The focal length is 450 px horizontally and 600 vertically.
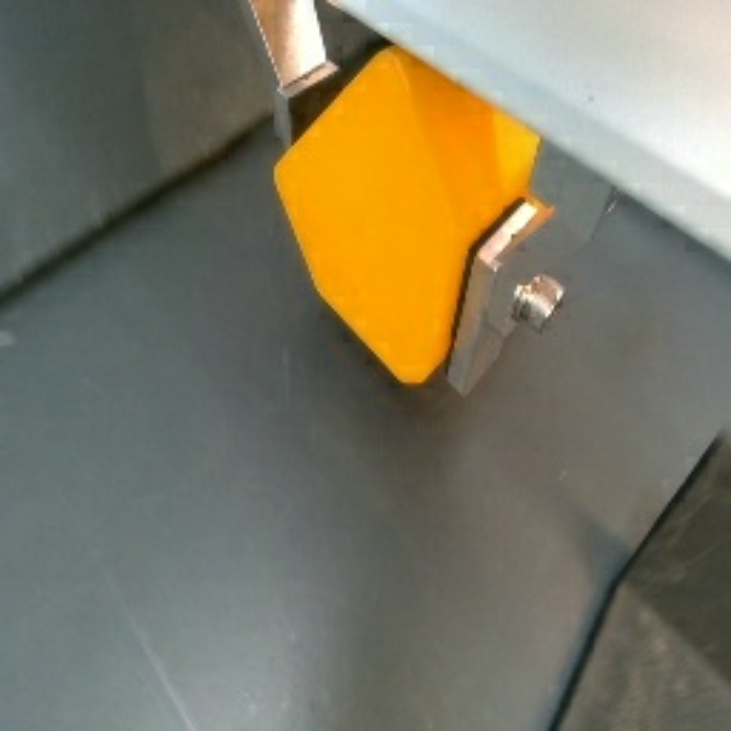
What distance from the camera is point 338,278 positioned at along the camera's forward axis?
141mm

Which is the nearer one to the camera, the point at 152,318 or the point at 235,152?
the point at 152,318

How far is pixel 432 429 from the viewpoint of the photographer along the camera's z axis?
0.508 ft

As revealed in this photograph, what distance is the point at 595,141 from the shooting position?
0.210 ft

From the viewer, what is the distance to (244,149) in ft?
0.724

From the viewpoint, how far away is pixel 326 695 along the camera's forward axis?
11.9cm

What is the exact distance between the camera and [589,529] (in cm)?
14.1

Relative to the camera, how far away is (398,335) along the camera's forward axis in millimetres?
131

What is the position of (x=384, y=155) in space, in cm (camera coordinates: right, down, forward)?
(0.7, -3.9, 10.9)

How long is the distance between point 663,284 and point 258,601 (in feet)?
0.616

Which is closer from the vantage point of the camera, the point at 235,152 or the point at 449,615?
the point at 449,615

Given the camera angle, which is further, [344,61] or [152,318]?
[344,61]

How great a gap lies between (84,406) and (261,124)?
131mm

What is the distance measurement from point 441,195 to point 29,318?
0.529ft

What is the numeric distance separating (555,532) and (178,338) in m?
0.141

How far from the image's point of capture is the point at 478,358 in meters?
0.125

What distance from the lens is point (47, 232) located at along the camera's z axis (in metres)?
0.173

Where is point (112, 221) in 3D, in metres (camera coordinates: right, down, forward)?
(-0.103, -0.047, 0.188)

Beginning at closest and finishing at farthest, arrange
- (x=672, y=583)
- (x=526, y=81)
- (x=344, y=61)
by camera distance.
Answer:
(x=526, y=81) → (x=672, y=583) → (x=344, y=61)

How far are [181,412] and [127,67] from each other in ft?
0.379

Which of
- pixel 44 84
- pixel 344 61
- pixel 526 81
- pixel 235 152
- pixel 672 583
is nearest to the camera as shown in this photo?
pixel 526 81

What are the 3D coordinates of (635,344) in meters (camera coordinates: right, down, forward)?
(0.110, -0.007, 0.174)
